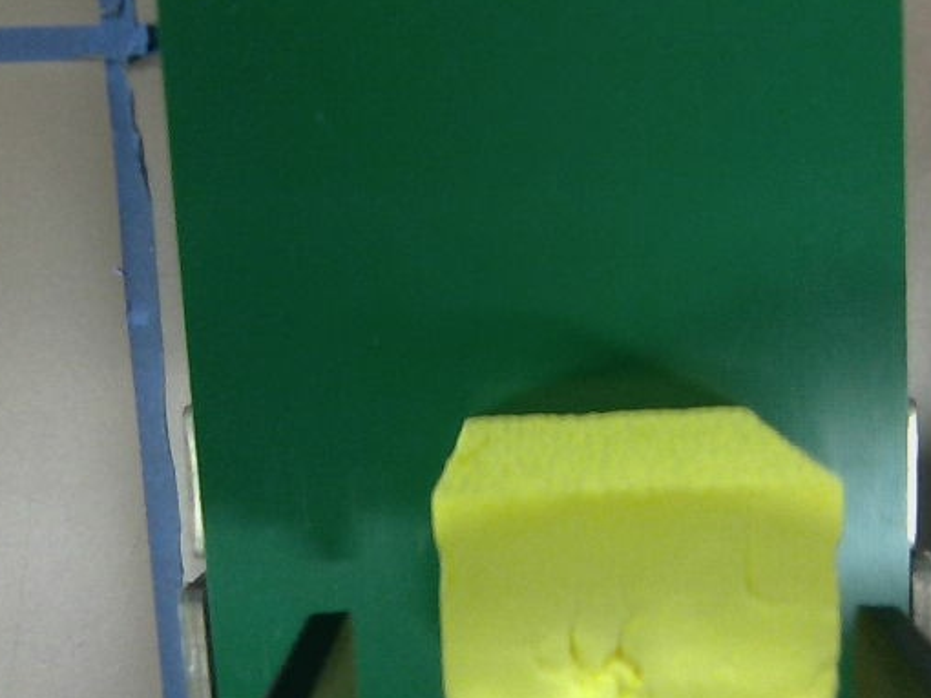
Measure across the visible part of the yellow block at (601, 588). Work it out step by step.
True span ~ 6.3 cm
Endpoints: (440, 591), (838, 585)
Apparent span = sqrt((838 - 440)**2 + (591 - 585)**2) = 398 px
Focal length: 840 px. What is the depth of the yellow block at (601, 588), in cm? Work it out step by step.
Distance from the camera = focal length * true span / apparent span = 840 * 6.3 / 398 = 13.3 cm
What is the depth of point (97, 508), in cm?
25.5
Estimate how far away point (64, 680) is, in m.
0.26
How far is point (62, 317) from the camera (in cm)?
24.9
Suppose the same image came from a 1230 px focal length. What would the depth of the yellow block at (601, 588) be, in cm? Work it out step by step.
Distance from the camera = focal length * true span / apparent span = 1230 * 6.3 / 398 = 19.5 cm
